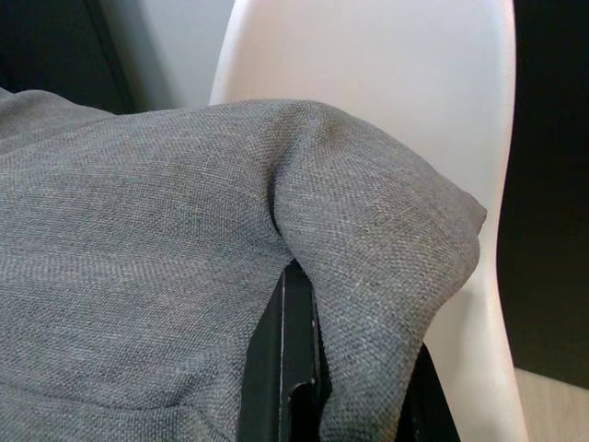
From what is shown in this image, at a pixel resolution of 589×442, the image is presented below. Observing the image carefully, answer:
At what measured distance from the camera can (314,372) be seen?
0.064 metres

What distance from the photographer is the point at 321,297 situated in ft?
0.245

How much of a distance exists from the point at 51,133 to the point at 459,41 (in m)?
0.351

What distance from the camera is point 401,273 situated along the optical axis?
7.0 centimetres

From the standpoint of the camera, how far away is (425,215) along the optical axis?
0.282 ft

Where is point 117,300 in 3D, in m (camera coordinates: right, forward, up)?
(-0.046, 0.098, -0.022)

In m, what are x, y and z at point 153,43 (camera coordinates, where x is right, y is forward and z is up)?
(-0.256, 0.676, 0.315)

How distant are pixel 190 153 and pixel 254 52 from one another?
0.829 feet

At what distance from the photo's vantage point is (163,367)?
0.088 meters

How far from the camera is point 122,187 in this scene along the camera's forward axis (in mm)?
109

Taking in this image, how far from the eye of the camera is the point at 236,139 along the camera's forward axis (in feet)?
0.368

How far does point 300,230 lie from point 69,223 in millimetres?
69

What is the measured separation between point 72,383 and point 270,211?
6.6 centimetres

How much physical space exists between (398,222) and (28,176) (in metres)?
0.111

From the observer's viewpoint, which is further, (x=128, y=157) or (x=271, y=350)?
(x=128, y=157)

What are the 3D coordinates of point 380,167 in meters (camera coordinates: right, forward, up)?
(0.023, 0.098, 0.013)

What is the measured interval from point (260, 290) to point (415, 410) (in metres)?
0.054

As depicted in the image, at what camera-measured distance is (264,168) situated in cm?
10.9

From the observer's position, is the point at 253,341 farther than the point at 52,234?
No

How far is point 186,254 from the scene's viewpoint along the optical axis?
0.108 metres

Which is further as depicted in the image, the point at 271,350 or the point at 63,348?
the point at 63,348
